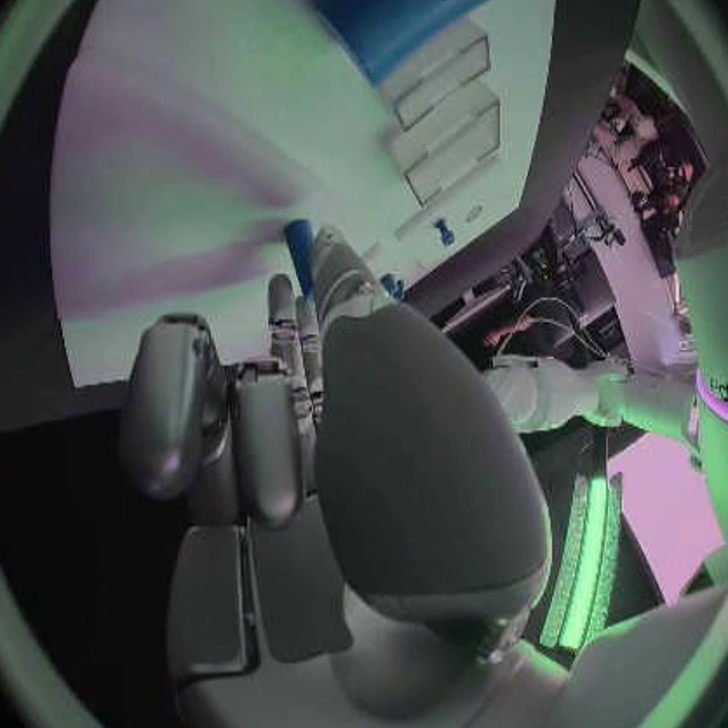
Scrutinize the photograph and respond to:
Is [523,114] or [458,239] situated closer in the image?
[523,114]

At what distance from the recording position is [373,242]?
20.2 centimetres

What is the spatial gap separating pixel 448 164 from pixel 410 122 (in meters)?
0.045

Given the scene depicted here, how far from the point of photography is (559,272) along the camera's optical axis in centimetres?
54.2

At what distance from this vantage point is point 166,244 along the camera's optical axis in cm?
9.3

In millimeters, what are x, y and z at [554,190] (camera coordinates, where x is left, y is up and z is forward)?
(-332, 237, 281)

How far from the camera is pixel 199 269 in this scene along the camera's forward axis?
0.404 feet

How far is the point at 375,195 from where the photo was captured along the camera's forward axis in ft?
0.492

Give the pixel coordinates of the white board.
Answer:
(182, 141)

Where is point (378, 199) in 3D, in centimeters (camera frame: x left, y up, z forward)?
(-1.1, 9.7, 15.5)

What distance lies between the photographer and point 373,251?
213mm

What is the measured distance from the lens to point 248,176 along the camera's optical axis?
0.093 metres

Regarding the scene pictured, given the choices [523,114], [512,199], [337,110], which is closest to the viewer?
[337,110]

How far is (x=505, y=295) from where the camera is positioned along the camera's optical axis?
1.548 metres

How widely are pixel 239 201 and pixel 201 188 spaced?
22mm

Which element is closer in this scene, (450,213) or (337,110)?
(337,110)

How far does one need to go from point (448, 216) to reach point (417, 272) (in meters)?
0.110

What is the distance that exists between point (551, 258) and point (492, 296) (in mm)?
1091
